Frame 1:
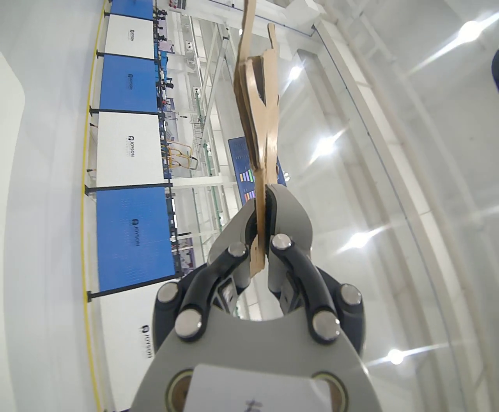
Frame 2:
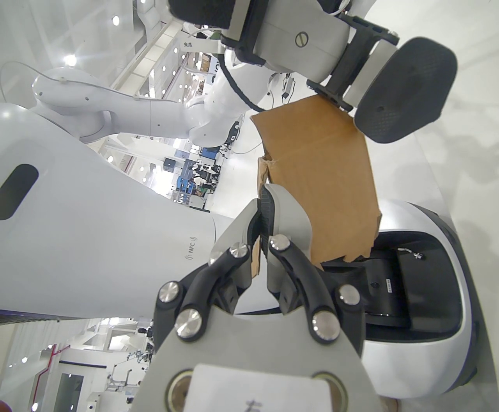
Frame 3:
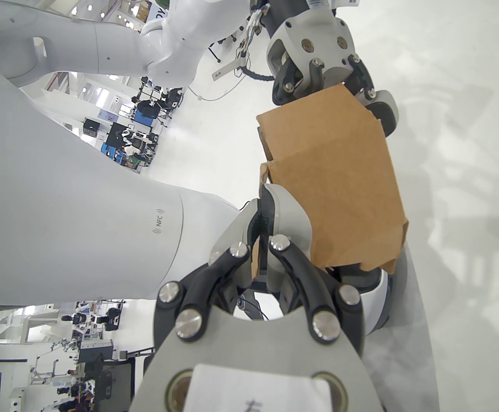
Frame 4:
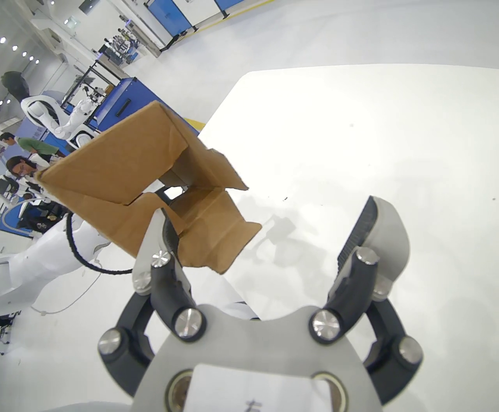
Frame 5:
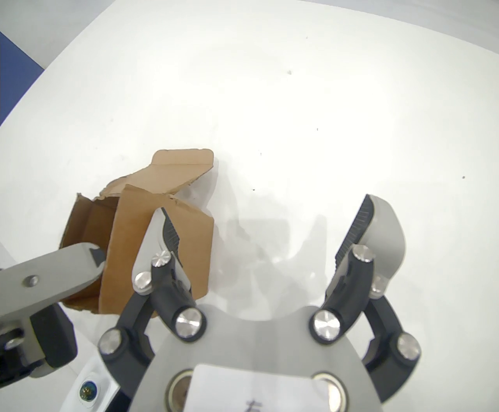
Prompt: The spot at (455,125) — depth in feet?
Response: approx. 0.7 ft

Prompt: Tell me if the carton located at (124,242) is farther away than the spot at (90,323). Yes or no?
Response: no

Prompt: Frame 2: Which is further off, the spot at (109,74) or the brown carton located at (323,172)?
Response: the spot at (109,74)

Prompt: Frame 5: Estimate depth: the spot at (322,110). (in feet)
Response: approx. 0.8 ft

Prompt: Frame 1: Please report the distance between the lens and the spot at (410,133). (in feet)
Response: approx. 9.8 ft

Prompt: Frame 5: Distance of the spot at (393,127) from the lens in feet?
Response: approx. 0.7 ft

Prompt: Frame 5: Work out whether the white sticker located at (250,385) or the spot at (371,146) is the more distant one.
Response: the spot at (371,146)

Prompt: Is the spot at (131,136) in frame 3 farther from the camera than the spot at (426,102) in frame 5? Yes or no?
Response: yes

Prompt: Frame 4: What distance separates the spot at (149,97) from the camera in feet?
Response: approx. 3.9 ft

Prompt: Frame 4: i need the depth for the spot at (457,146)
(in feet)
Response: approx. 0.9 ft

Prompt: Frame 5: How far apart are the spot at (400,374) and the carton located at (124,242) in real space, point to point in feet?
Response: approx. 0.5 ft

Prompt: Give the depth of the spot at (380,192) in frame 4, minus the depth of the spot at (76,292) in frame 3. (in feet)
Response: 0.3 ft

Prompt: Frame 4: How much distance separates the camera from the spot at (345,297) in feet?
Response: approx. 0.2 ft

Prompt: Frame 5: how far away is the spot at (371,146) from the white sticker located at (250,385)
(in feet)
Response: approx. 0.8 ft

